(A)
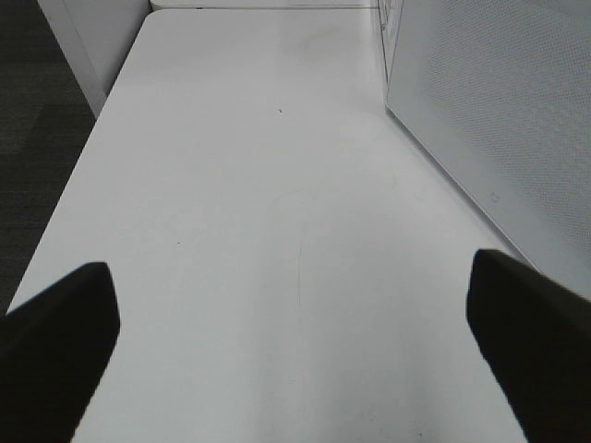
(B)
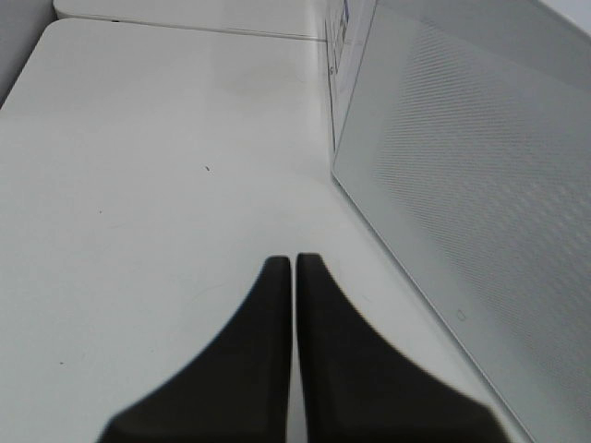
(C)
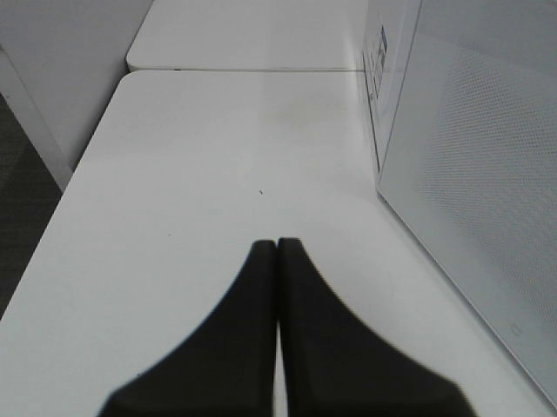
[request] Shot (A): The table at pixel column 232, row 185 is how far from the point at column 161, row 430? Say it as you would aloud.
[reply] twenty-four centimetres
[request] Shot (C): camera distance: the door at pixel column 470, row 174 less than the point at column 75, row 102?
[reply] yes
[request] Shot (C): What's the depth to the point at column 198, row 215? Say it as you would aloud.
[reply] forty-five centimetres
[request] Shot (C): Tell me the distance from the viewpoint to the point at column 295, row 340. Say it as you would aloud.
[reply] seven centimetres
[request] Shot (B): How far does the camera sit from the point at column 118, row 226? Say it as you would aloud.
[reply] forty centimetres
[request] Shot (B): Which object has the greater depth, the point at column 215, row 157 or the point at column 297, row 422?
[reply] the point at column 215, row 157
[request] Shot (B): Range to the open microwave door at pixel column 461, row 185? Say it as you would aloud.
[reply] twenty-nine centimetres
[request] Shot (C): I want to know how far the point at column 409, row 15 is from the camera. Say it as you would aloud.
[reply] thirty-two centimetres
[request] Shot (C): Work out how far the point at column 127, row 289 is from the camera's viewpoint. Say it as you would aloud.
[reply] forty centimetres
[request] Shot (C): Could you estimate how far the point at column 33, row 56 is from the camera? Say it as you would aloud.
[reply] forty-four centimetres
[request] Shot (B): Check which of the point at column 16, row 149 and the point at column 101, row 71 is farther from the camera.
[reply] the point at column 101, row 71
